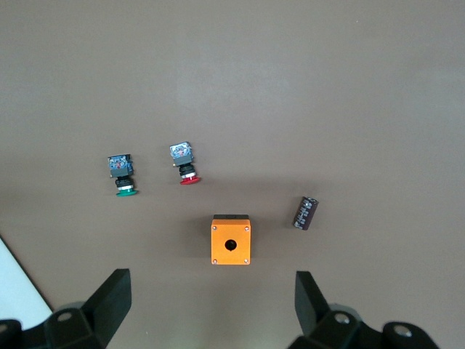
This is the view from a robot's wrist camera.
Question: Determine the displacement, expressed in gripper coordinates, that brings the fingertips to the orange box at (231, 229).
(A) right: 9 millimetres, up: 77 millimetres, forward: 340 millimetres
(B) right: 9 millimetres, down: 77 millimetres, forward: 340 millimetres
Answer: B

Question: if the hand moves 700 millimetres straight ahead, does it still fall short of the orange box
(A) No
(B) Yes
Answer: A

